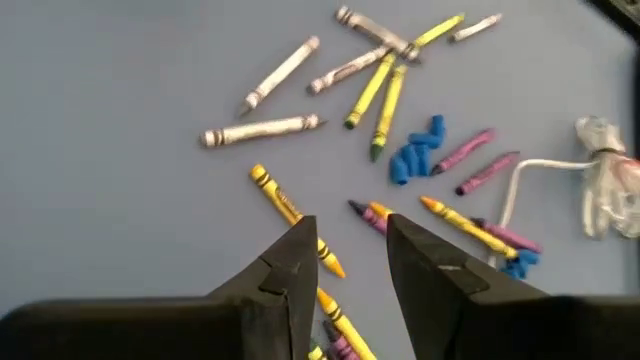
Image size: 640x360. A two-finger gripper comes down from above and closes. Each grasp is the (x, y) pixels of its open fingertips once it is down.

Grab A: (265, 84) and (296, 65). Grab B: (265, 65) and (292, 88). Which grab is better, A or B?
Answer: B

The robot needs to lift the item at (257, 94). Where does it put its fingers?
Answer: [[265, 60], [297, 89]]

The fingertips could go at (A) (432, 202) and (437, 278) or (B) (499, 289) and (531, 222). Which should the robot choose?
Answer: B

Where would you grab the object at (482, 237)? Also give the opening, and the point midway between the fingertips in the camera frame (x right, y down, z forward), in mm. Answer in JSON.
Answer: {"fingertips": [[480, 261], [484, 212]], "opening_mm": 42, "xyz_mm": [135, 47, 265]}

